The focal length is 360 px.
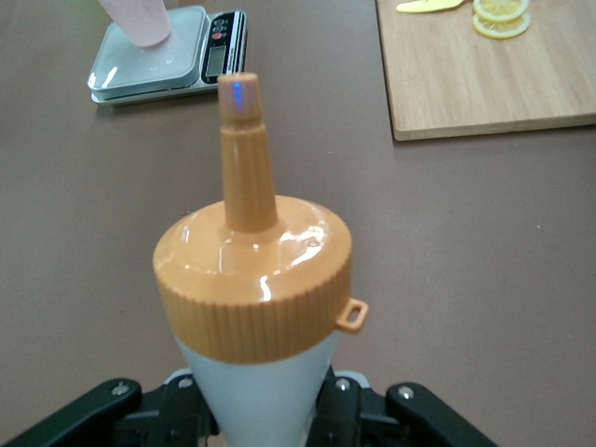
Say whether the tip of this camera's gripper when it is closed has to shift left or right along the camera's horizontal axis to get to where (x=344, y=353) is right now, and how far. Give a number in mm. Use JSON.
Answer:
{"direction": "right", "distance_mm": 46}

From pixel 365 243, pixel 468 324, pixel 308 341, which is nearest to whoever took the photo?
pixel 308 341

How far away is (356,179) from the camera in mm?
366

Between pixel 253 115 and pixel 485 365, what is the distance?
0.277m

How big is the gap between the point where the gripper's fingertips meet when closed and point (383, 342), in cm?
15.4

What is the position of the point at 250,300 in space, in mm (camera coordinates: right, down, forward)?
(-11, 16, 75)

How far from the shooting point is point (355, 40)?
462 millimetres

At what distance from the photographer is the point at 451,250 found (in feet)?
1.037

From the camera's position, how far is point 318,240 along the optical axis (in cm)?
8.9

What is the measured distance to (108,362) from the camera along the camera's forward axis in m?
0.322

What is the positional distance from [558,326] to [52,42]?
0.776 m

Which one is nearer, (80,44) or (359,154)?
(359,154)

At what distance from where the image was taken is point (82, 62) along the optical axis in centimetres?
54.3

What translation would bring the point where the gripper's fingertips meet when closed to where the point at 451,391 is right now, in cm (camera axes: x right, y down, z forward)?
(12.4, 6.5, 10.3)

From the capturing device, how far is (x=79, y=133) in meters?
0.470

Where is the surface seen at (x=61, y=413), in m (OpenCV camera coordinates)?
(-0.068, 0.054, 0.101)

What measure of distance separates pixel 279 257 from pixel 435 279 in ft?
0.840

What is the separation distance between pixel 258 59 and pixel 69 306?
369mm

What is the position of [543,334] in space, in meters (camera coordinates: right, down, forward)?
(0.187, 0.084, 0.274)

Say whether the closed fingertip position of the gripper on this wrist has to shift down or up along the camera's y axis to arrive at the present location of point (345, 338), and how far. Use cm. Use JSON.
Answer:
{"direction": "down", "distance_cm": 3.4}

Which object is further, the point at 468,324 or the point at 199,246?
the point at 468,324

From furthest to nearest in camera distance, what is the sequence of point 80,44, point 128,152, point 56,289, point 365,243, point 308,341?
point 80,44, point 128,152, point 56,289, point 365,243, point 308,341

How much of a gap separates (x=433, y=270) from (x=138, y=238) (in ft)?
0.967

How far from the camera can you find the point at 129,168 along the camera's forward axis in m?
0.426

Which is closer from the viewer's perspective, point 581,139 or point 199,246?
point 199,246

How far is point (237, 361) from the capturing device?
83mm

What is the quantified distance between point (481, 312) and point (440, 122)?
0.617 feet
